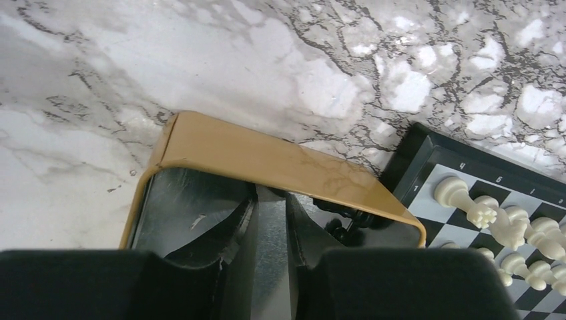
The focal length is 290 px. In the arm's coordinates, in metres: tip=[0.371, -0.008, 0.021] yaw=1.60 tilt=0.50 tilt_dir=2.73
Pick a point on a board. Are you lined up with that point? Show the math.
Board: pixel (433, 158)
Spot straight below the gripper: (271, 200)
Gap right in the image ≈ 0.082 m
Gap up in the image ≈ 0.021 m
Image right, in the arm's axes = (cos(yaw), sin(yaw)) = (cos(1.60), sin(1.60)) = (-0.029, 1.000)
Image up, in the arm's axes = (-sin(yaw), cos(yaw)) = (-1.000, -0.029)
Move = gap right × image right + gap up × image up = 0.082 × (-0.029, 1.000) + 0.021 × (-1.000, -0.029) = (-0.023, 0.081) m
Goal = tip + move = (0.371, -0.008) + (-0.023, 0.081) = (0.348, 0.073) m
Length of the move = √((-0.023)² + 0.081²) = 0.084 m
Lined up (within 0.02 m)? 0.084 ≥ 0.02, so no
